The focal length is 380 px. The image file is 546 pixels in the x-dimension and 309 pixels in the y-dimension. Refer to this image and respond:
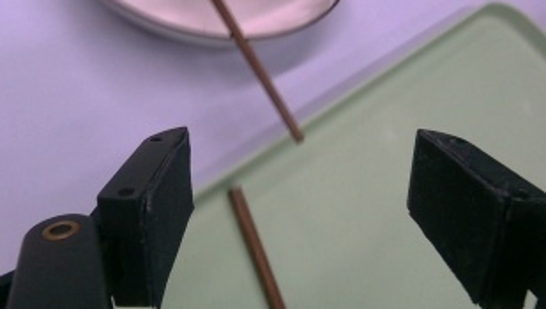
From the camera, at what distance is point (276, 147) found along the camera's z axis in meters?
0.199

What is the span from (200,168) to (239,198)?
25 millimetres

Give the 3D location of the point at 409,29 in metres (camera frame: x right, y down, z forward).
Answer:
(0.101, -0.093, 0.285)

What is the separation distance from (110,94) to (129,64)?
0.021 metres

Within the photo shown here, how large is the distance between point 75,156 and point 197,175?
0.057 m

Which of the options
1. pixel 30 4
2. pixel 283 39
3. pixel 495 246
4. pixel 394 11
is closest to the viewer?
pixel 495 246

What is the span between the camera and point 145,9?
0.210 m

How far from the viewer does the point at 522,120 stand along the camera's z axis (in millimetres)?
278

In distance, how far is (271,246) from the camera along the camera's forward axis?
0.600ft

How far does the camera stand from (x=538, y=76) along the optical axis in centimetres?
30.6

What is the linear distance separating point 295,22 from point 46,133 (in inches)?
5.83

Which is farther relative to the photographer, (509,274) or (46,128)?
(46,128)

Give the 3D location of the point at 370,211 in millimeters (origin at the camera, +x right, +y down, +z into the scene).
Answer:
(52, 30, 208)

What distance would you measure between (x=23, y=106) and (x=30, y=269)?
145mm

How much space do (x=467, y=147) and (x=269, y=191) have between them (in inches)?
4.52

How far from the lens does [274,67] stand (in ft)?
0.757

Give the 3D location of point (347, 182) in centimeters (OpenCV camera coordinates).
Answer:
(4.0, 1.5, 21.1)

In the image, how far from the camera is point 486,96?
0.277m

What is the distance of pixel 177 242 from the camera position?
0.298 ft

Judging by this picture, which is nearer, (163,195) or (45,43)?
(163,195)

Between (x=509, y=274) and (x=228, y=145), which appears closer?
(x=509, y=274)

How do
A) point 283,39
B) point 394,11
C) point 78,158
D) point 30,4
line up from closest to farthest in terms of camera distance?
point 78,158, point 30,4, point 283,39, point 394,11

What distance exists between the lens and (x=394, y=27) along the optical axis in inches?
11.04
